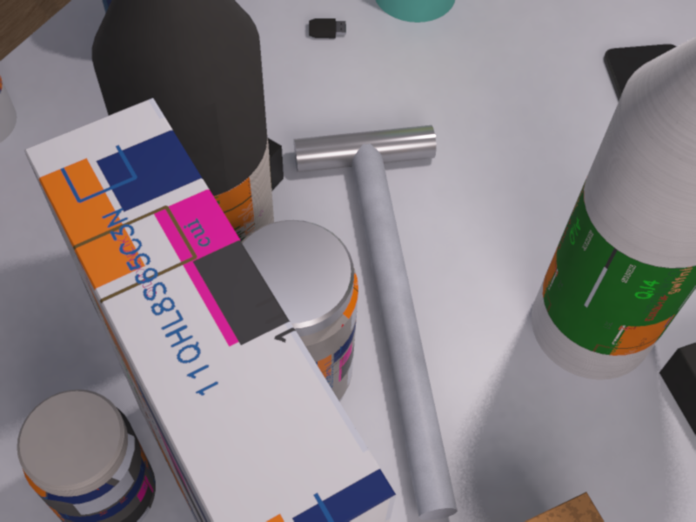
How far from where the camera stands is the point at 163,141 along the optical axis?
0.382m

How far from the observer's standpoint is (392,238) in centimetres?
67.0

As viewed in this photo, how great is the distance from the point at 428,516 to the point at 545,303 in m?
0.164

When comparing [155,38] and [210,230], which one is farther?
[155,38]

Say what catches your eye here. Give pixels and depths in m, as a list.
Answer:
- jar [85, 459]: 0.496 m
- plug [326, 28]: 0.798 m
- hammer [393, 293]: 0.645 m

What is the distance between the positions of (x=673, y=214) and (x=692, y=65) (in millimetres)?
79

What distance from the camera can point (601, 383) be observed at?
2.105 feet

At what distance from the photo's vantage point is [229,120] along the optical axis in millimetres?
481

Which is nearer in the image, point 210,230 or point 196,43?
point 210,230

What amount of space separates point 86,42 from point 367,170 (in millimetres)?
287

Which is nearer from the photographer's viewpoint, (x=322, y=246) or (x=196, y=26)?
(x=196, y=26)

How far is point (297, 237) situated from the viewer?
0.535 meters

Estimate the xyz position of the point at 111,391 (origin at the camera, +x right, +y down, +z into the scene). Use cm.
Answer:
(-16.2, 8.9, 62.9)

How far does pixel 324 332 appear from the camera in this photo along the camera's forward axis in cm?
52.2

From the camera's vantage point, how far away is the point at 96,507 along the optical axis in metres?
0.516

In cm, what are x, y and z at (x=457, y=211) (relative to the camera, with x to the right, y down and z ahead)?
(8.5, -3.8, 71.3)

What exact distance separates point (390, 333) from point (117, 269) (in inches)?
12.25

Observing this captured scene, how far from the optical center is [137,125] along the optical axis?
0.386 metres
